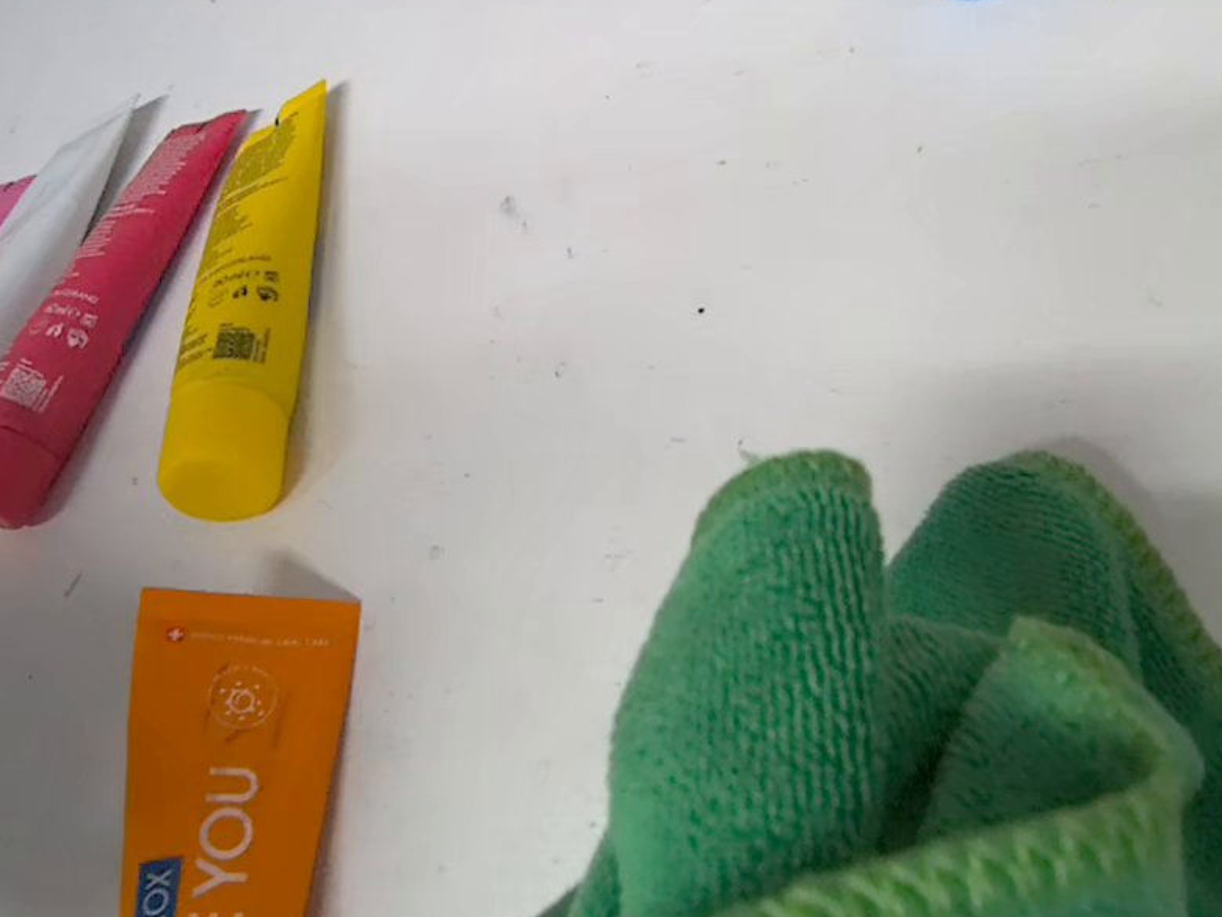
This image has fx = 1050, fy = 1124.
Any idea how wide the yellow tube seen at (223,456) is?
Options: 2.3 inches | 1.1 inches

1.1 inches

What's the distance from my viewpoint to the yellow tube seen at (223,456)?
Options: 9.3 inches | 2.3 inches | 4.6 inches | 18.8 inches

9.3 inches

